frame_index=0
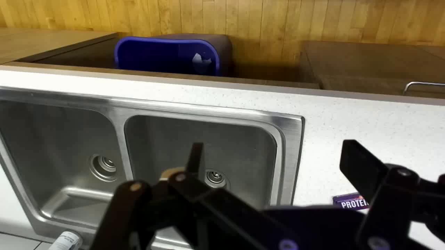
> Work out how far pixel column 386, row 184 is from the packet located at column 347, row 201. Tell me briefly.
My estimate is 0.502 meters.
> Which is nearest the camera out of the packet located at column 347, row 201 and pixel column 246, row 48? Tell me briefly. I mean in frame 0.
the packet located at column 347, row 201
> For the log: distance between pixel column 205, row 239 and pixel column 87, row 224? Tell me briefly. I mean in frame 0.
Just about 0.900 meters.
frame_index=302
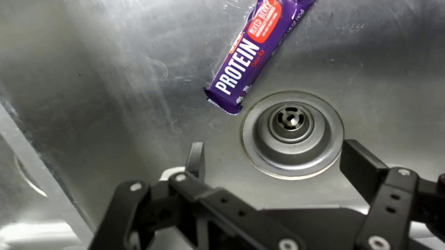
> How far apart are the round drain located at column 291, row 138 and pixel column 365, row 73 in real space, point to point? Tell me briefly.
Roughly 0.116 meters in a straight line.
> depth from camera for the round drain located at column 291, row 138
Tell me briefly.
Somewhere near 0.321 meters.
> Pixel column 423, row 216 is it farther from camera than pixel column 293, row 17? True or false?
False.
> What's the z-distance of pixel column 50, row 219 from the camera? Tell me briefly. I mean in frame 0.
Somewhere near 0.843 meters.
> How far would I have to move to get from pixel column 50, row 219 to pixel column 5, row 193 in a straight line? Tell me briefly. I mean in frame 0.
About 0.159 meters, straight-line.
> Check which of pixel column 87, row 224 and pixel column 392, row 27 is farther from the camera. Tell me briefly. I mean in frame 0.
Pixel column 392, row 27.
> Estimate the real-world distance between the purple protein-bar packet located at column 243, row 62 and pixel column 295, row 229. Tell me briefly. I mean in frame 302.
Just about 0.182 meters.
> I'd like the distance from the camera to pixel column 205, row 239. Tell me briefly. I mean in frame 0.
About 0.095 meters.
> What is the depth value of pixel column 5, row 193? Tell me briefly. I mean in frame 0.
Approximately 0.813 meters.
